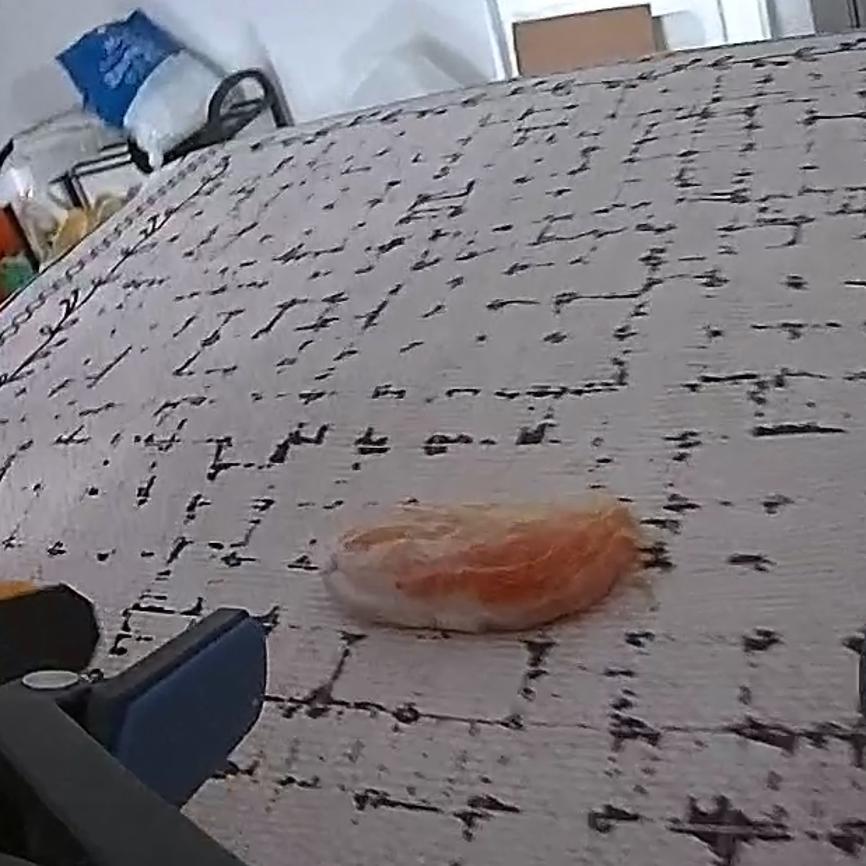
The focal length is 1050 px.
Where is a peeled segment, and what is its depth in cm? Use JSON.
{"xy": [484, 565], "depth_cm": 20.0}
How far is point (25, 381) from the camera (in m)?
0.370
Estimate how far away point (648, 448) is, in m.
0.245
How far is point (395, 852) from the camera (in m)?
0.167
